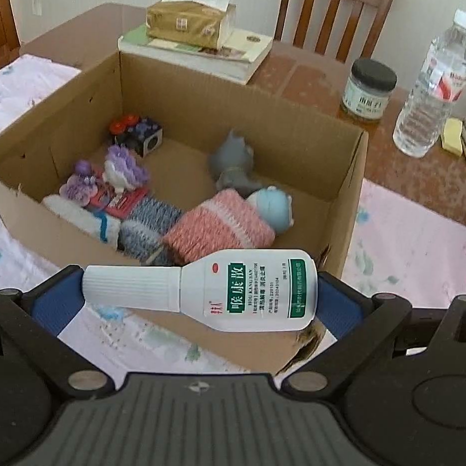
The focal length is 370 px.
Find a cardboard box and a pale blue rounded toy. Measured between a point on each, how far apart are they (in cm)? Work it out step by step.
Cardboard box: at (310, 153), depth ≈ 36.8 cm
Pale blue rounded toy: at (274, 205), depth ≈ 33.7 cm
Difference in the image plane ≈ 6.8 cm
Depth difference = 36.8 − 33.7 = 3.1 cm
Distance = √(difference in the image plane² + depth difference²) = √(6.8² + 3.1²) = 7.5 cm
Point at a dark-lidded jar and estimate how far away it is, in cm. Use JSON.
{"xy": [371, 81], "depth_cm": 46.8}
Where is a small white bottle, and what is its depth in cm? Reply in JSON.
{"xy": [232, 289], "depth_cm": 12.0}
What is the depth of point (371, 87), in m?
0.473
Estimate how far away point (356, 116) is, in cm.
51.5
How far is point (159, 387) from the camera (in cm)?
5.5
